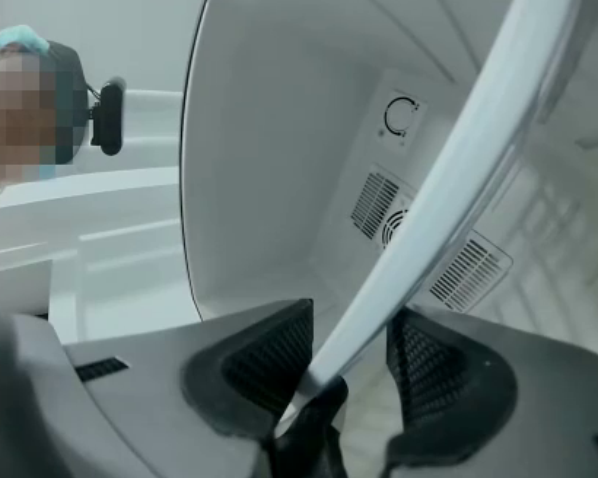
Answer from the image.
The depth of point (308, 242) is 377 mm.
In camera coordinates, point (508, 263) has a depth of 156 mm.
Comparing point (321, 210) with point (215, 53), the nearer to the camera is point (215, 53).
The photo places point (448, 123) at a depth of 166 mm.
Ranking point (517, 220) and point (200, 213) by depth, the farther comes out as point (200, 213).
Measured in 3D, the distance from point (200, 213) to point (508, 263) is 316 mm.
